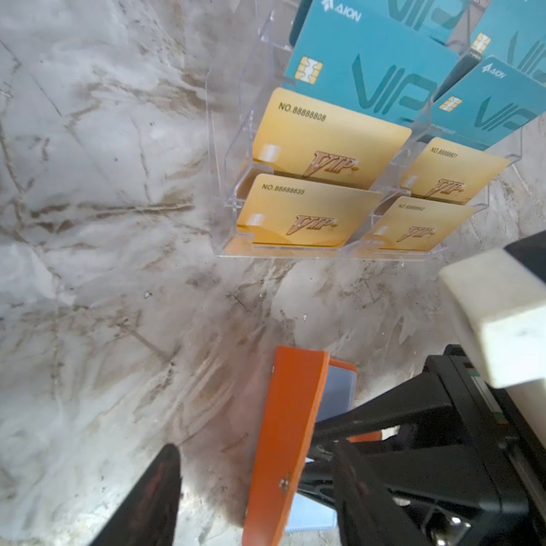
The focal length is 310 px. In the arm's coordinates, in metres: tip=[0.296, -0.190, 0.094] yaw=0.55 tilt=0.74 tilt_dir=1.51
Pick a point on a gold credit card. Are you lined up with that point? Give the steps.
Gold credit card: pixel (321, 141)
Spot straight below the gripper: (180, 403)
Error right in the picture ≈ 0.050 m
Error up in the picture ≈ 0.123 m
Picture right, in the arm's axes = (cos(yaw), sin(yaw)) = (cos(0.55), sin(0.55)) = (0.853, 0.523)
Picture up, in the arm's axes = (-sin(yaw), cos(yaw)) = (-0.523, 0.853)
Move = error right × picture right + error up × picture up = 0.050 × (0.853, 0.523) + 0.123 × (-0.523, 0.853) = (-0.022, 0.131) m
New position = tip + move = (0.296, -0.190) + (-0.022, 0.131) = (0.274, -0.059) m
Length of the move = √((-0.022)² + 0.131²) = 0.133 m
Lined up (within 0.02 m)? 0.133 ≥ 0.02, so no
